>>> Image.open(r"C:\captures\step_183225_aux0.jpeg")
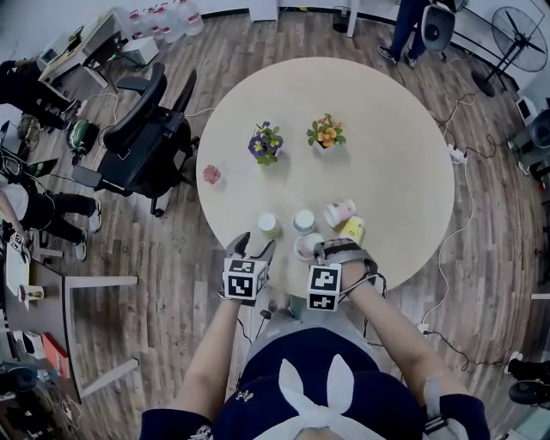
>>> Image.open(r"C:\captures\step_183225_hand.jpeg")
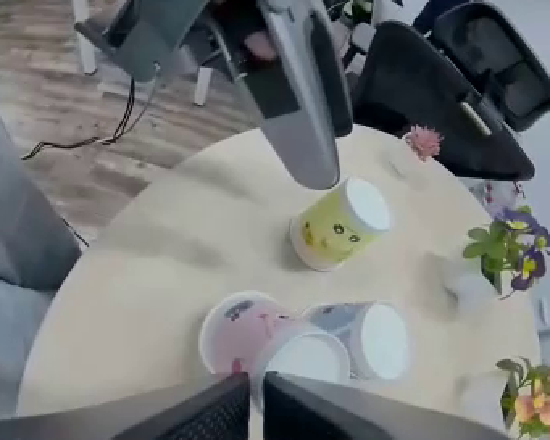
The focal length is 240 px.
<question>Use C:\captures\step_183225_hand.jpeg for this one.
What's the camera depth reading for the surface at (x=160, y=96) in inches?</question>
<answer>50.9</answer>
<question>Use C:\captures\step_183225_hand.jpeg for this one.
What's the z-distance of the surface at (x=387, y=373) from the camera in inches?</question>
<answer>5.1</answer>
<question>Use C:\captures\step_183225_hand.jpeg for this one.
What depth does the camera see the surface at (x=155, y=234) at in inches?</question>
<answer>7.7</answer>
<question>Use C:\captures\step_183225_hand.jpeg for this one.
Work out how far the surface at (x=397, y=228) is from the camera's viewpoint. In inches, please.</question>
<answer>12.7</answer>
